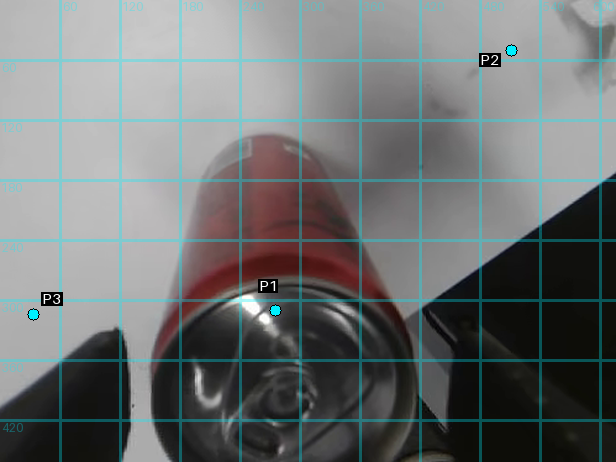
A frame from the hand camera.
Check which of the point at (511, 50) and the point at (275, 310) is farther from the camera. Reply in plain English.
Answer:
That's the point at (511, 50).
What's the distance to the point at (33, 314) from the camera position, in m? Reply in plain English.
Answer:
It's roughly 0.261 m from the lens.
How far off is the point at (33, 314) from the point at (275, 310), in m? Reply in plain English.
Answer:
roughly 0.183 m
